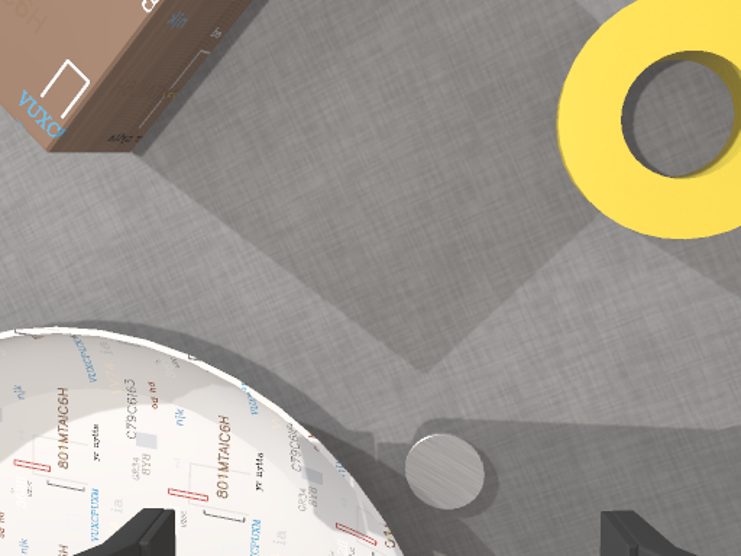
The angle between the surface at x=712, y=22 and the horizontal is 0 degrees.
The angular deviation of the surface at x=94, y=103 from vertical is 1 degree.
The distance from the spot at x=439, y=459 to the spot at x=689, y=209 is 10.7 cm.
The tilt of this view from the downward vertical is 16 degrees.
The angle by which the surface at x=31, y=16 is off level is 0 degrees.
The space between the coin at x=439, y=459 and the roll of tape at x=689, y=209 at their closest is 8.2 cm.
